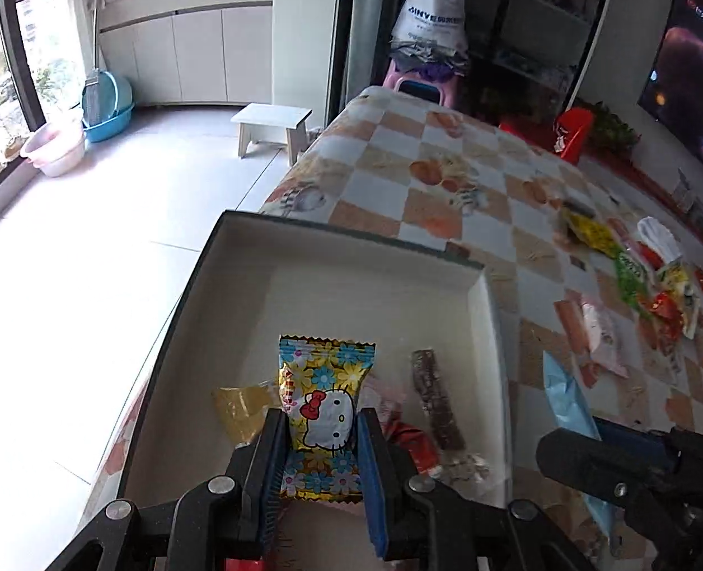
1. What's the depth to pixel (x=460, y=399) in centimeters?
21.6 cm
2. Pixel (x=202, y=194) and pixel (x=503, y=108): distance in centimeters?
152.2 cm
3. What's the distance from my viewpoint to pixel (x=235, y=199) in centimeters?
118.2 cm
4. Is pixel (x=96, y=312) nearer to the camera than pixel (x=280, y=153), or the other way round?
pixel (x=96, y=312)
5. Kindly provide the distance between pixel (x=460, y=399) and pixel (x=289, y=469). (Unit: centimeters)
14.7 cm
6. Camera distance of pixel (x=503, y=108) in centimeters?
152.2 cm
7. Where along the depth axis is pixel (x=202, y=194), counting from the camera in centimeters?
118.2 cm
8. I'd like the distance from the camera to pixel (x=289, y=469). (Unit: centimeters)
10.5 cm
